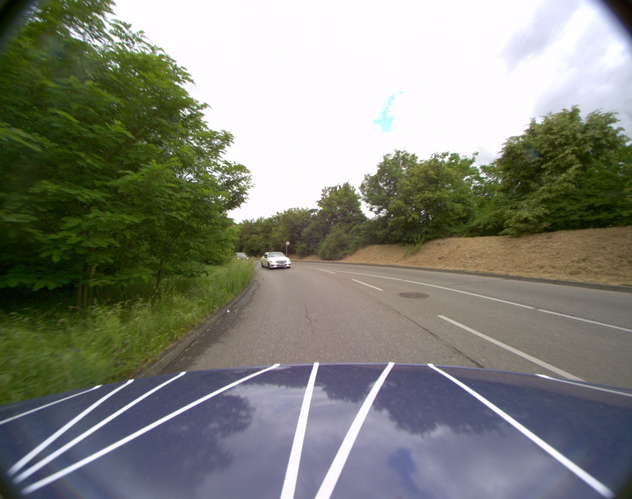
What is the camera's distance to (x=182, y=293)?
729cm

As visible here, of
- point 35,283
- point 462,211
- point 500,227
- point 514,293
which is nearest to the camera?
point 35,283

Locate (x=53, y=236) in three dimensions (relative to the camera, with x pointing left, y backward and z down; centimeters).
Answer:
(439, -369, -26)

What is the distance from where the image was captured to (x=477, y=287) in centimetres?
804

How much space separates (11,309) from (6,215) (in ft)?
12.6

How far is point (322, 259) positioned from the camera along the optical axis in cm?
2701

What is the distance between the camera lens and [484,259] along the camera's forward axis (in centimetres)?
1192

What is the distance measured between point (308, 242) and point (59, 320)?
28.3 metres

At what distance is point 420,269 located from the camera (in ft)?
42.8

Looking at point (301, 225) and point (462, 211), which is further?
point (301, 225)

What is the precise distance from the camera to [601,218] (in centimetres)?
937

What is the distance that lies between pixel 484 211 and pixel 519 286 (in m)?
13.7

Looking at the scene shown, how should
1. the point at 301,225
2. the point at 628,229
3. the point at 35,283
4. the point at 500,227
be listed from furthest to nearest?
the point at 301,225 → the point at 500,227 → the point at 628,229 → the point at 35,283

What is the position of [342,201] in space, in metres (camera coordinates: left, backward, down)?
(-3.28, -28.29, -6.46)

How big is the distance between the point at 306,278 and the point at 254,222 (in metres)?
62.0

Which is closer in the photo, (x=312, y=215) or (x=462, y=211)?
(x=462, y=211)

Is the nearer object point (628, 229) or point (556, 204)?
point (628, 229)

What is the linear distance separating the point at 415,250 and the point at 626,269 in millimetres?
9907

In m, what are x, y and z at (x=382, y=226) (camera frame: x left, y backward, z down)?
(-7.00, -23.72, -2.68)

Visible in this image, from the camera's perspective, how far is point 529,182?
1307 cm

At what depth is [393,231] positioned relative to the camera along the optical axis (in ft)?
71.5

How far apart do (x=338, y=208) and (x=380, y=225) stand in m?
8.03

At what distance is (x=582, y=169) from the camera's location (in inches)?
476
